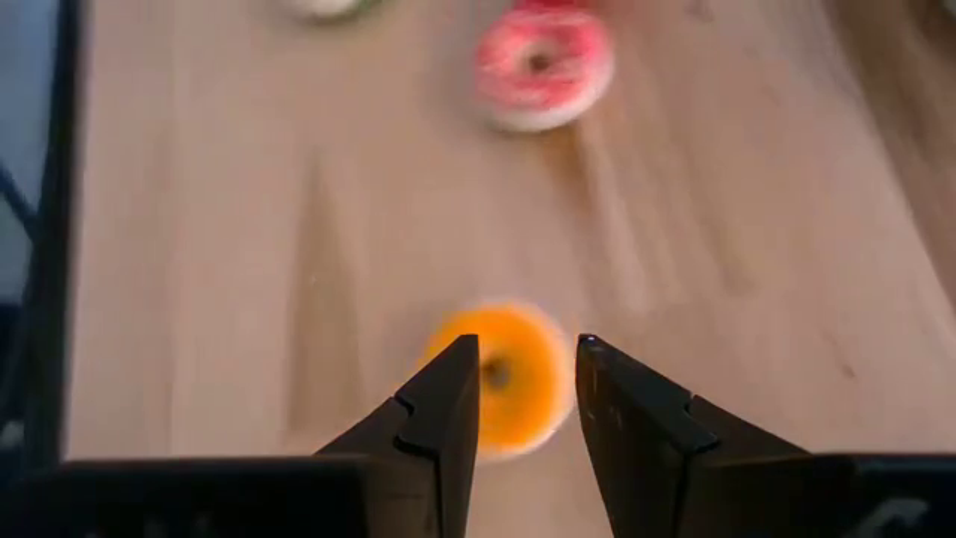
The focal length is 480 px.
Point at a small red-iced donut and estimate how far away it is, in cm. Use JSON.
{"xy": [545, 57], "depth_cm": 16.4}
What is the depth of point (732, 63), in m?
0.164
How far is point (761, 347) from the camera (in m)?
0.143
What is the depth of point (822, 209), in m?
0.147
